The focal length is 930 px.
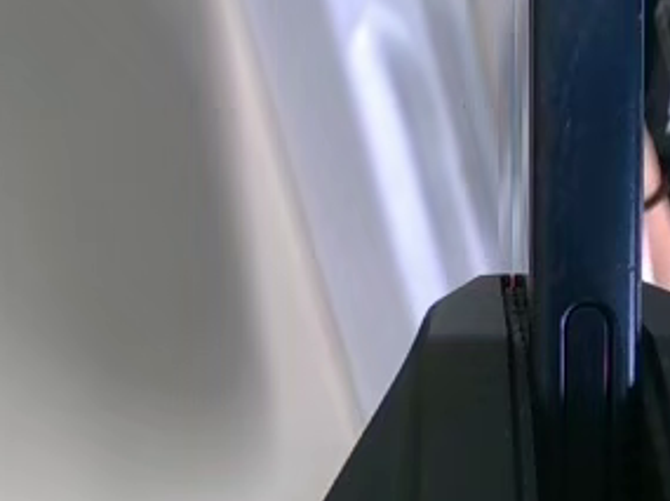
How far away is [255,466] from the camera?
171 millimetres

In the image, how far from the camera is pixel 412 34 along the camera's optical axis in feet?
0.80

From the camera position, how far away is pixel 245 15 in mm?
187

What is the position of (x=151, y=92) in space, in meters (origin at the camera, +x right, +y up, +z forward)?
(-0.030, 0.026, 0.158)

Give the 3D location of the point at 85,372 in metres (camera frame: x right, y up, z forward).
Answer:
(-0.035, -0.017, 0.137)

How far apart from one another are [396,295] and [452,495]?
5.54 inches

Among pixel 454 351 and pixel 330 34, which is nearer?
pixel 454 351

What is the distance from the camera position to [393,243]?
202 millimetres

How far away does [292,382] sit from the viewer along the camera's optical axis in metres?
0.19

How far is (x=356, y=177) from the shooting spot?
0.20 m

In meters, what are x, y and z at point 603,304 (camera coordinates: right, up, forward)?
(0.020, -0.004, 0.068)

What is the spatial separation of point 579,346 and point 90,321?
0.09 m

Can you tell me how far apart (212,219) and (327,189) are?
0.04 metres

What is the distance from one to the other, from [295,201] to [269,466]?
0.06 meters

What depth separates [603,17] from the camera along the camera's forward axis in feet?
0.23

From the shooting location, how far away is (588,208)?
69 millimetres

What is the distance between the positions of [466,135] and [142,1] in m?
0.14

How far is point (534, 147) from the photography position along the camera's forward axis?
70 mm

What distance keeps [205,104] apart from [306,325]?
5.2 centimetres
